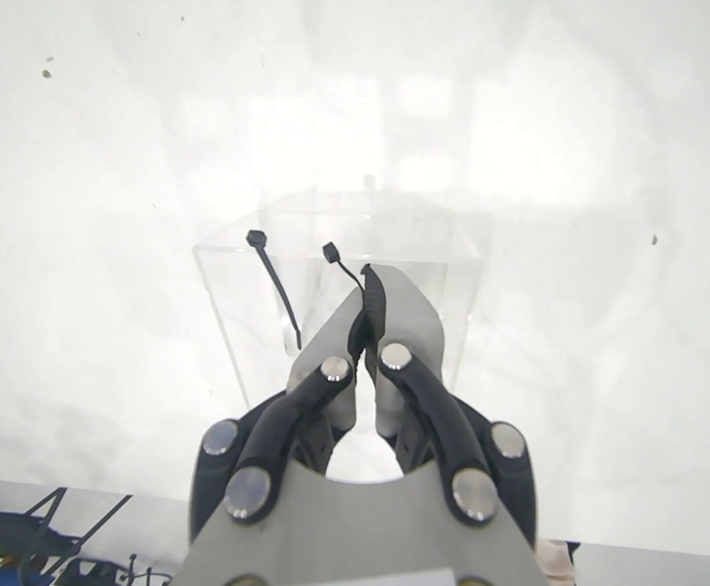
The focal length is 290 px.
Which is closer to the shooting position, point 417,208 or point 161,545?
point 417,208

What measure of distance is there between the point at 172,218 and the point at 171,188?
0.01m

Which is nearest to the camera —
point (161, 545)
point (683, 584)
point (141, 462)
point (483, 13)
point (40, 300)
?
point (483, 13)

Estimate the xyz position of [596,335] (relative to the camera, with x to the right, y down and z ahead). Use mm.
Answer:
(117, 21, 128)

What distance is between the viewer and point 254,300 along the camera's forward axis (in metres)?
0.16

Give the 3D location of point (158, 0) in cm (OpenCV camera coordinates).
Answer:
(-5.9, -9.0, 9.4)

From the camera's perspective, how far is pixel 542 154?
3.70 inches

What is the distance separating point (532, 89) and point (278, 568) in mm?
135

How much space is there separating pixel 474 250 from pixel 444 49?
0.230 feet

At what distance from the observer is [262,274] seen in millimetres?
148

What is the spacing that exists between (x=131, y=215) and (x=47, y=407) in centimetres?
22.4

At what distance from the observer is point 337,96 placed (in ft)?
0.32

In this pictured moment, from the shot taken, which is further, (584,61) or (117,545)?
(117,545)

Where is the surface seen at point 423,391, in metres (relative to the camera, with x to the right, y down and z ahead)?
(0.019, 0.026, 0.076)

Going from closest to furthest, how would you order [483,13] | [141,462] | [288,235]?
[483,13], [288,235], [141,462]

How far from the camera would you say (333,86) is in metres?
0.10

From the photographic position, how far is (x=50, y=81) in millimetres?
114

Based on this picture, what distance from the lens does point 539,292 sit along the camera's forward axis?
12.3 cm

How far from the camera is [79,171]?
13.3cm

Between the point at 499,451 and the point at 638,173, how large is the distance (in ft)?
0.35

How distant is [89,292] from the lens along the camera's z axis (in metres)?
0.18

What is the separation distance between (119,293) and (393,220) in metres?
0.15

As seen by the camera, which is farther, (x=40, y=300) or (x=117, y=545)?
(x=117, y=545)
